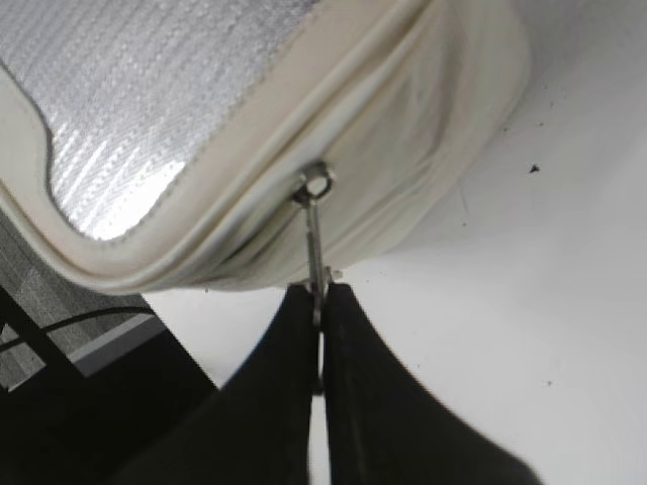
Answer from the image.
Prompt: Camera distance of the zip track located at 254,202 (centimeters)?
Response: about 11.6 cm

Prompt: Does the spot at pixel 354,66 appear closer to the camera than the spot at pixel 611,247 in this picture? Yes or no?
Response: yes

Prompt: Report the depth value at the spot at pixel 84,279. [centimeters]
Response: about 12.6 cm

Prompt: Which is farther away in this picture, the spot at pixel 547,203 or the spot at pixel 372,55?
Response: the spot at pixel 547,203

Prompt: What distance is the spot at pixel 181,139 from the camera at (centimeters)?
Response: about 12.1 cm

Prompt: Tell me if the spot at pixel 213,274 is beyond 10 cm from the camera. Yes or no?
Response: yes

